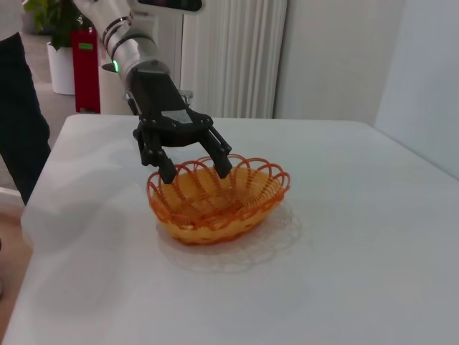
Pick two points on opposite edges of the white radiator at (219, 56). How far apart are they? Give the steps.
Real span ≈ 38.9 cm
Endpoints: (181, 55), (279, 60)
Span in pixels = √((279 − 181)² + (60 − 55)²) = 98 px
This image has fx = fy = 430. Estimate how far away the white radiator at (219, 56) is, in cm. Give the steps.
Distance = focal length × real span / span in pixels = 430 × 38.9 / 98 = 170.7 cm
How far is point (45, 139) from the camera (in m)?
1.299
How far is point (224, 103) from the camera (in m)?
1.717
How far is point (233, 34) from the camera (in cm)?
157.9
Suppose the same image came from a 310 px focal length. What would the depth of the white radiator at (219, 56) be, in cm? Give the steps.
Distance = focal length × real span / span in pixels = 310 × 38.9 / 98 = 123.1 cm
